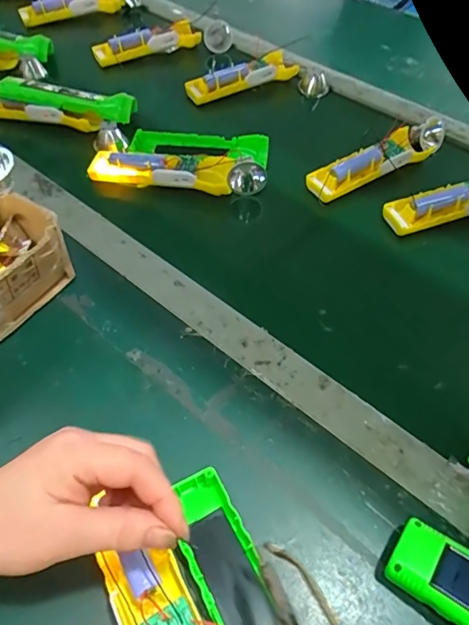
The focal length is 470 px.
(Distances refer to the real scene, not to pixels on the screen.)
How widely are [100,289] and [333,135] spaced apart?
0.441 metres

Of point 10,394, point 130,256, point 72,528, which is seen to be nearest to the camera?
point 72,528

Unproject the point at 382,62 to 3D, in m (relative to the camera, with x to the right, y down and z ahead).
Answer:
(0.233, -0.394, 0.742)

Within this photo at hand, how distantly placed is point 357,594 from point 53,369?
28.2 centimetres

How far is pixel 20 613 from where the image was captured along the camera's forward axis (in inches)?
11.44

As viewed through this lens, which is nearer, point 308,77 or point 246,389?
point 246,389

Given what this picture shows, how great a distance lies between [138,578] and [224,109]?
2.007ft

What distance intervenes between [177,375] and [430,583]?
227 millimetres

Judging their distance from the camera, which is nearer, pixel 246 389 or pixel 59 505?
pixel 59 505

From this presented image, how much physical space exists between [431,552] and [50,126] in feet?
2.051

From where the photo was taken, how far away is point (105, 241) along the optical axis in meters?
0.475

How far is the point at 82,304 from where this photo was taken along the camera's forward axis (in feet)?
1.422

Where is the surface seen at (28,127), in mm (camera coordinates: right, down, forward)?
(-271, -245, 621)

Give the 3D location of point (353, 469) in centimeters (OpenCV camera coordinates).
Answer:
(8.9, 11.7, 35.2)

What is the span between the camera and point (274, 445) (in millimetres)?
362

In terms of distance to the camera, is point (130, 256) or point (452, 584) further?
point (130, 256)

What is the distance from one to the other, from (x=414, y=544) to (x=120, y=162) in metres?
0.460

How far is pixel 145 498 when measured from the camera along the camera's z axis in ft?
0.784

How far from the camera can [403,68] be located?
0.730m

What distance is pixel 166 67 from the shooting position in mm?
723

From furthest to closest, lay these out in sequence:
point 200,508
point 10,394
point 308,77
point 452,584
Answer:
1. point 308,77
2. point 10,394
3. point 200,508
4. point 452,584

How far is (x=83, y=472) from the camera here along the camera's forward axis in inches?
9.34

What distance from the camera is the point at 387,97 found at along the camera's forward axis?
670 mm
